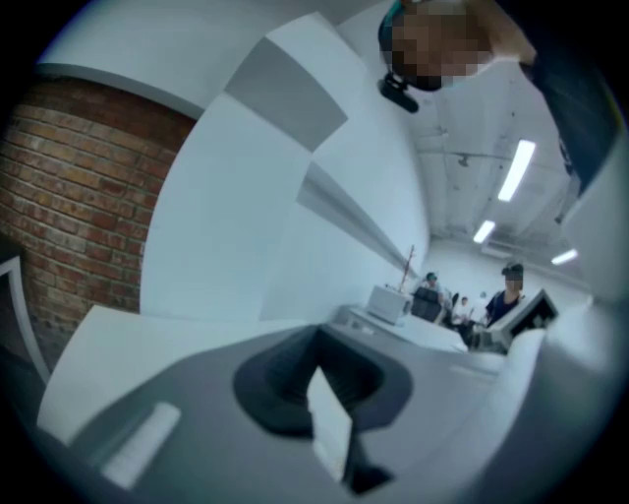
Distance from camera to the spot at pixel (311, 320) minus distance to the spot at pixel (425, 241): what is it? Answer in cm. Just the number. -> -219.9
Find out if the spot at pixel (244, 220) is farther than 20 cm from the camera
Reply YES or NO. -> YES.
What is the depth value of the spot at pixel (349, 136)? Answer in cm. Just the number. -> 68.1
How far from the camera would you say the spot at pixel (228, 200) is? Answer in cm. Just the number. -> 38.2
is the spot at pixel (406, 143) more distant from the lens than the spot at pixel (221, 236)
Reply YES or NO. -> YES.
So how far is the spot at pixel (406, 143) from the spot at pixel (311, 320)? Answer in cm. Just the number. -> 208.0
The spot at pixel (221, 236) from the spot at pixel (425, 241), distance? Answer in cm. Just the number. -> 415.1
